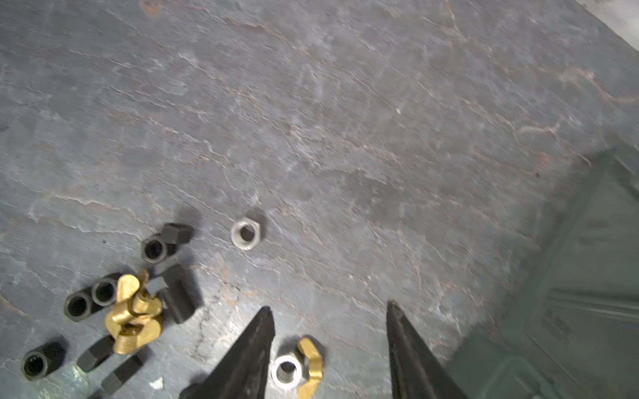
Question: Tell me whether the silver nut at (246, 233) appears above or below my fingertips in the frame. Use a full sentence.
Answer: In the frame, the silver nut at (246, 233) is above the fingertips.

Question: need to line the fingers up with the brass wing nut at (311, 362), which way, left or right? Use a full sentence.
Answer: With the gripper as reference, the brass wing nut at (311, 362) sits to the left.

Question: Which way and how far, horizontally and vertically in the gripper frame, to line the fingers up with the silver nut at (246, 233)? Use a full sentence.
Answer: In the end effector's frame, pointing the fingers straight at the silver nut at (246, 233) calls for a shift of 73 mm to the left and 27 mm down.

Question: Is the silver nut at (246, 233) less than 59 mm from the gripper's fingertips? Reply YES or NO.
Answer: NO

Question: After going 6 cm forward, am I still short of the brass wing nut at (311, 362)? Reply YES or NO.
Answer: NO

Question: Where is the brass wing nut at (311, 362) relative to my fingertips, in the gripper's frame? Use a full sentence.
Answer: Using the gripper's own axes, the move from the fingertips to the brass wing nut at (311, 362) is 15 mm to the left, 107 mm down and 44 mm forward.

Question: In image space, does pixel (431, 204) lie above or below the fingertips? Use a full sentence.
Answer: In the picture, pixel (431, 204) is above the fingertips.

